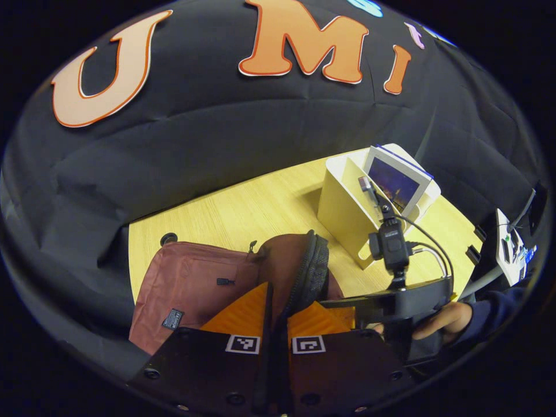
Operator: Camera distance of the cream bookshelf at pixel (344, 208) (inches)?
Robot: The depth is 15.5 in.
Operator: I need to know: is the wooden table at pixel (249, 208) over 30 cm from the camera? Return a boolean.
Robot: true
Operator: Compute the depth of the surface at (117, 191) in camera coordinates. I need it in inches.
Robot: Maybe 13.9 in.
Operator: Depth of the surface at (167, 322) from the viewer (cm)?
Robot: I'd say 25.9 cm.
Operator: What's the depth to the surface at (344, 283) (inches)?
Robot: The depth is 15.3 in.
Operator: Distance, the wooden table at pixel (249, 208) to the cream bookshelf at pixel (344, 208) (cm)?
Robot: 28.9 cm
